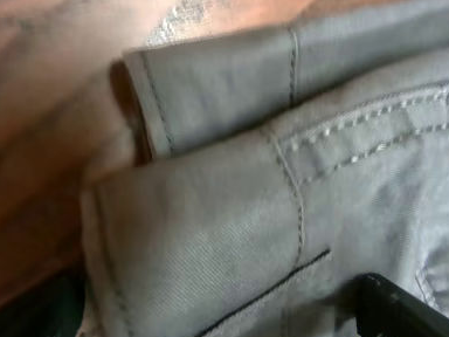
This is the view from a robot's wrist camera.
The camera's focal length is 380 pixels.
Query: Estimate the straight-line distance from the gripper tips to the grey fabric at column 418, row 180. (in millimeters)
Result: 63 millimeters
